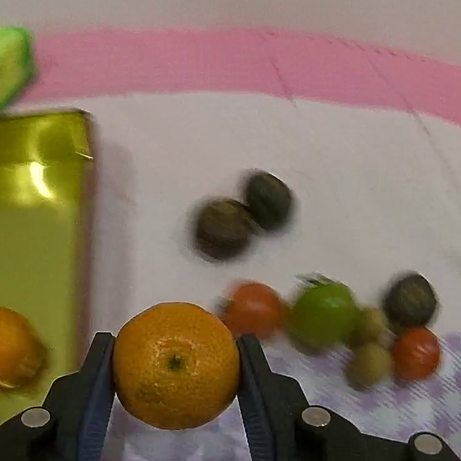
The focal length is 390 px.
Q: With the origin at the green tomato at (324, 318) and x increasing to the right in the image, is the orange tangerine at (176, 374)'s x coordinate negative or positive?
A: negative
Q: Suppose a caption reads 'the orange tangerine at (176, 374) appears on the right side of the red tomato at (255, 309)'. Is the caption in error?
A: yes
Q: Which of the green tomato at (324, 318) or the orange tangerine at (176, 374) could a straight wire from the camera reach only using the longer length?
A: the green tomato
